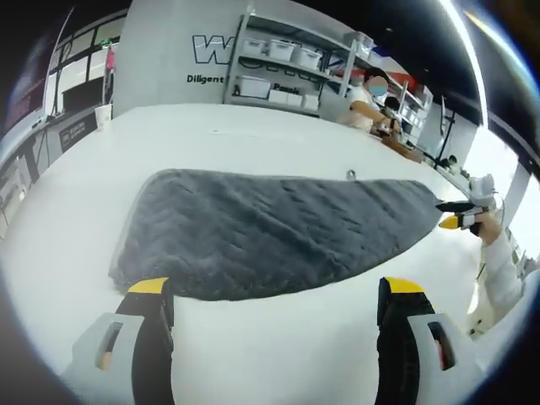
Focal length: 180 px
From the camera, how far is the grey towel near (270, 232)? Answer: Looks like 0.172 meters.
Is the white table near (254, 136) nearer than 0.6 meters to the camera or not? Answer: Yep
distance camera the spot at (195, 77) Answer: It's roughly 1.890 meters from the lens.
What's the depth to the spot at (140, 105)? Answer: Maybe 1.714 meters.
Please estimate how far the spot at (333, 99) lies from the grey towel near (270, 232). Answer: Estimated: 1.775 meters.
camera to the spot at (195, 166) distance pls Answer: Estimated at 0.257 meters.
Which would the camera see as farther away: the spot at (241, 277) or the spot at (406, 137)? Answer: The spot at (406, 137) is further.
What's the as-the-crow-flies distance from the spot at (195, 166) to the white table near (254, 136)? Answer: 0.222 meters or so.
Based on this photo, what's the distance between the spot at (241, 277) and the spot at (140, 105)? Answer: About 2.808 meters, straight-line.
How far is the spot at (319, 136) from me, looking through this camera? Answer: Approximately 0.608 meters.
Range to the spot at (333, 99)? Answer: I'd estimate 1.479 meters.
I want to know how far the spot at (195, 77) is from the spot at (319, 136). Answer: Around 2.357 meters.
